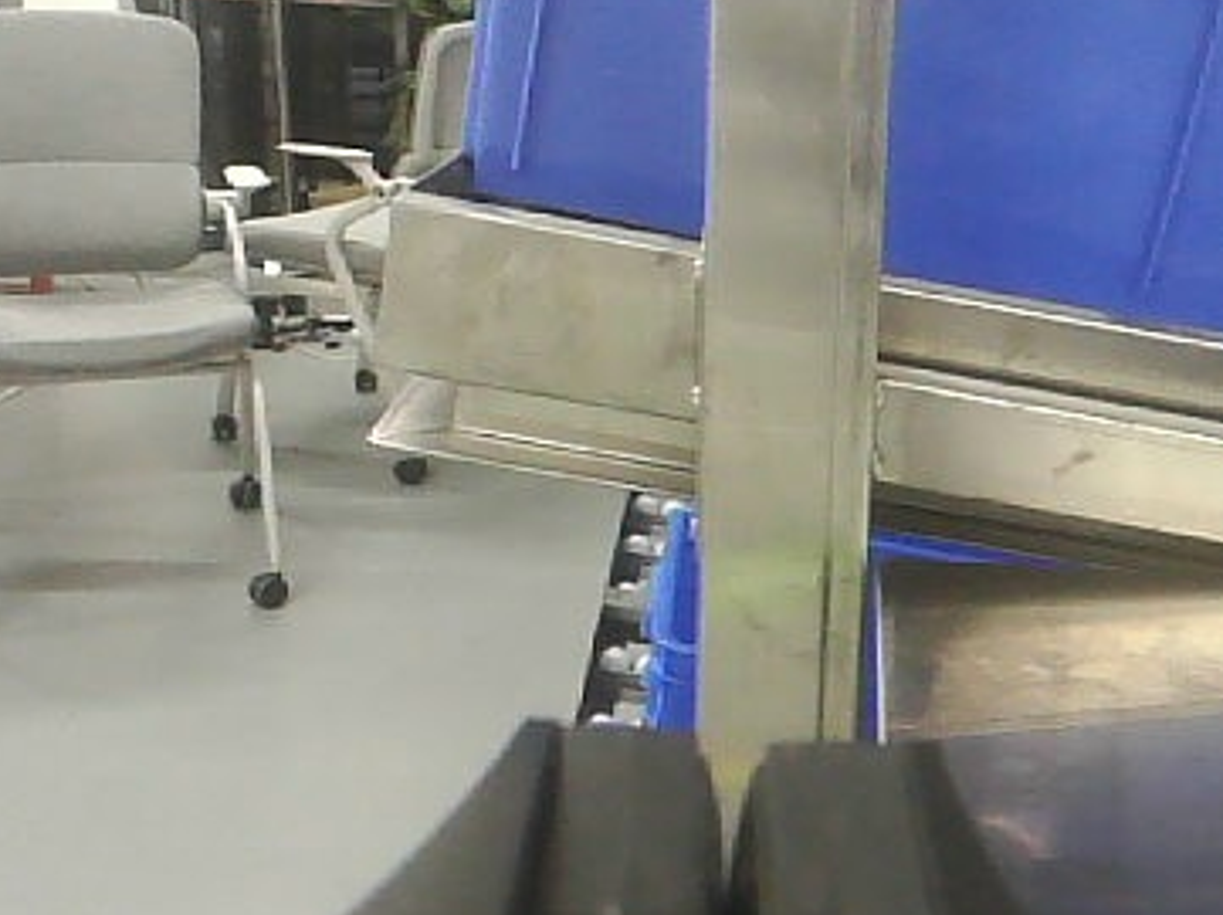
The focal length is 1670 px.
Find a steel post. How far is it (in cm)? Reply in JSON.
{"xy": [814, 218], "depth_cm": 58.5}
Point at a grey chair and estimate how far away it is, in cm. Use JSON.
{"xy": [72, 252], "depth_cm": 277.4}
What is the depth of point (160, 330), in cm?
270.9
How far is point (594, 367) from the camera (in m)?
0.656
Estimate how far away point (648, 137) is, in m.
0.751
